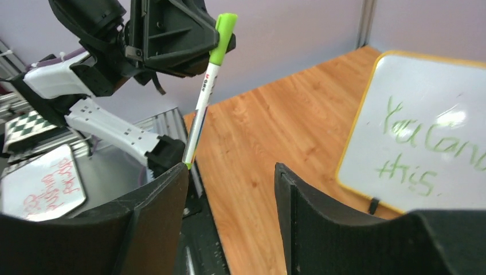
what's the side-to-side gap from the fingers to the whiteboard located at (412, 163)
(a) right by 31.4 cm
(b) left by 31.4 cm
a
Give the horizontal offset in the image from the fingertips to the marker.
left by 0.5 cm
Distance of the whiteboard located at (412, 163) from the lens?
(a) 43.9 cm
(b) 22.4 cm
a
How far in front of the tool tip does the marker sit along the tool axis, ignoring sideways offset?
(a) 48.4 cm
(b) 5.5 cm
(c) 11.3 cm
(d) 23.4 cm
c
